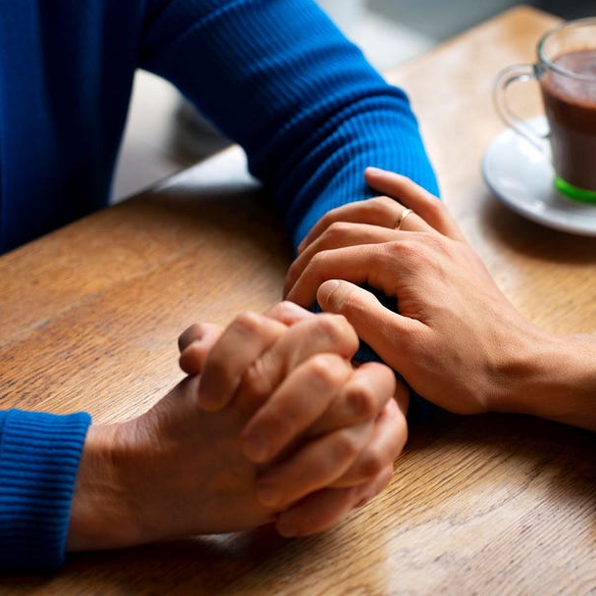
Judging by eye, the ribbed sweater cuff near column 33, row 488 is 677mm from the camera.
